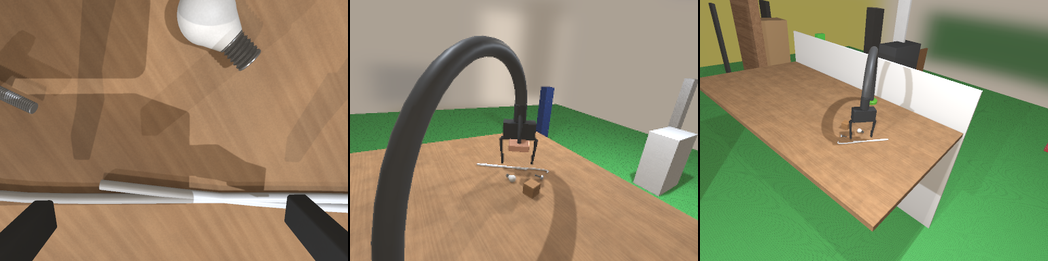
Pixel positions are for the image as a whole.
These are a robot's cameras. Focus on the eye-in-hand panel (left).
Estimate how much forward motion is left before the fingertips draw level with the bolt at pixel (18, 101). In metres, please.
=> ~0.017 metres.
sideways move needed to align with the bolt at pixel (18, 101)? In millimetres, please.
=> Left 70 millimetres.
